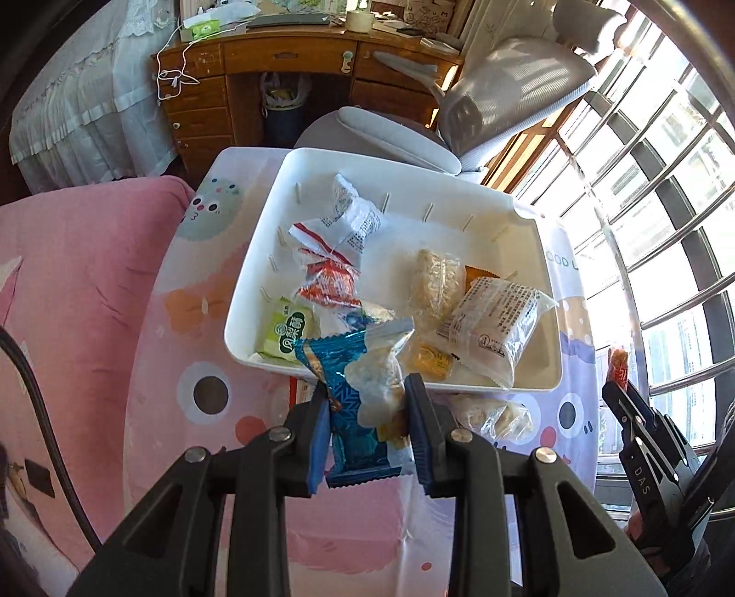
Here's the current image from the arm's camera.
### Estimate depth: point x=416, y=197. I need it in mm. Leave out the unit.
339

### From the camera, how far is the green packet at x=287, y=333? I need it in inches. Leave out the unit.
10.8

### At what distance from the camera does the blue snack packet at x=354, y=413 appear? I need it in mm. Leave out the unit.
103

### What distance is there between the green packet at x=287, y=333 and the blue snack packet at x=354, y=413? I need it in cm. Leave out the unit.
18.8

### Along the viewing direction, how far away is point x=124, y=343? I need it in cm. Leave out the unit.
41.6

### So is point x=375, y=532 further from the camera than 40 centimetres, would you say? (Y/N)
N

